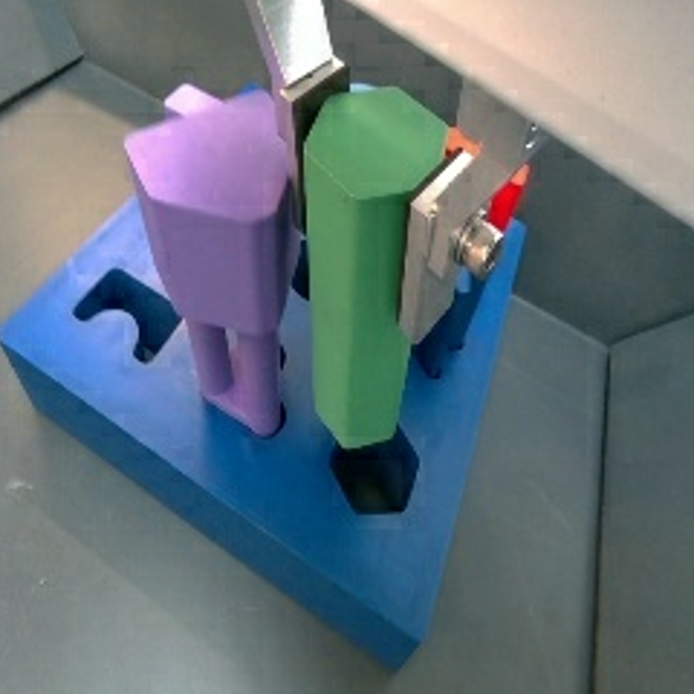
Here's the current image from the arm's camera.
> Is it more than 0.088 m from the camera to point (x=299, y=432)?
Yes.
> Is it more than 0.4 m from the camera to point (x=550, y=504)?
No.
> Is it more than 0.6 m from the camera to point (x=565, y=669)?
No.
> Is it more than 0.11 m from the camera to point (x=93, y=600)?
Yes.
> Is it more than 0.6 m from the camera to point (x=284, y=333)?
No.
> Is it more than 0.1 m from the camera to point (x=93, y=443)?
Yes.
